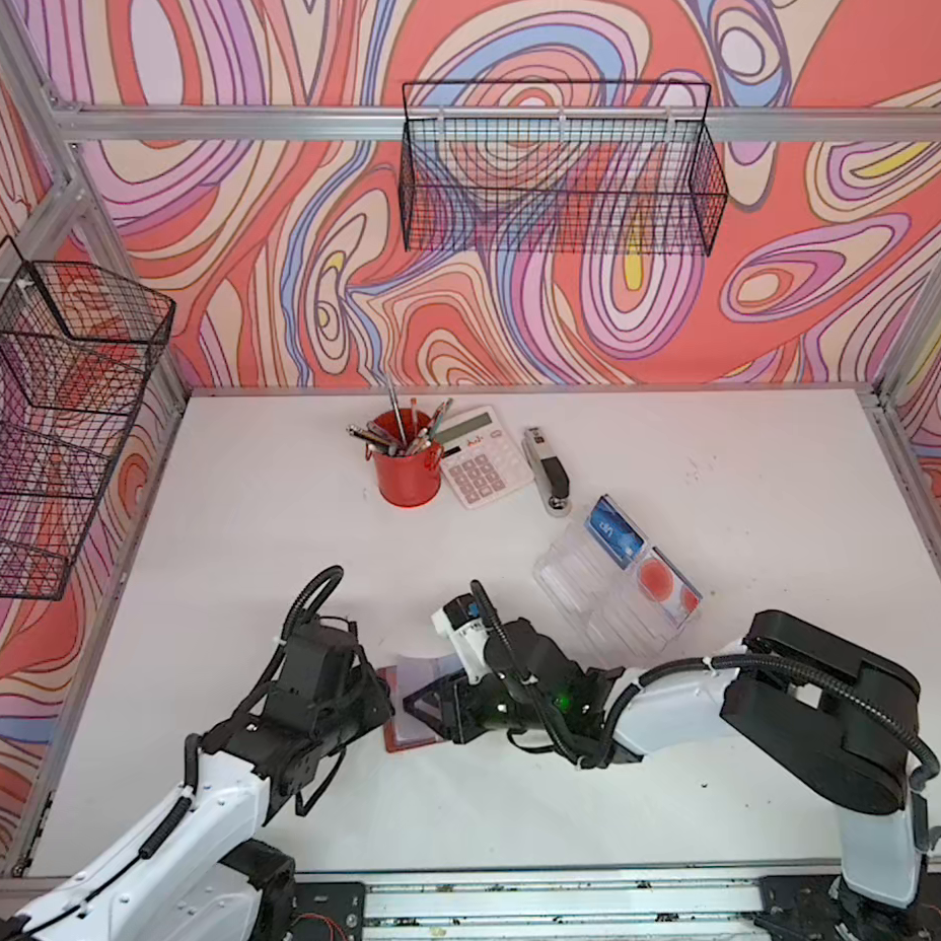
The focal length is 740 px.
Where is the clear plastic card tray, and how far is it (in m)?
(627, 595), 0.926 m
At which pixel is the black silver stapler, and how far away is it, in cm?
(554, 480), 105.5 cm
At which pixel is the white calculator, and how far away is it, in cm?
(490, 467), 111.4 cm
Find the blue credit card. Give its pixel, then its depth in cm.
(609, 526), 95.4 cm
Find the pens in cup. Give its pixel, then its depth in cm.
(404, 438), 105.6 cm
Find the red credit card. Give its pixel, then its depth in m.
(659, 579), 0.902 m
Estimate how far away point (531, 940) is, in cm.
73.8
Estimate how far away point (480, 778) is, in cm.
83.9
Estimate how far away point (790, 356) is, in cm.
125.1
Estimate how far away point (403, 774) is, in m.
0.855
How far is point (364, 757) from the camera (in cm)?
85.8
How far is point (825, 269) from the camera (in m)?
1.120
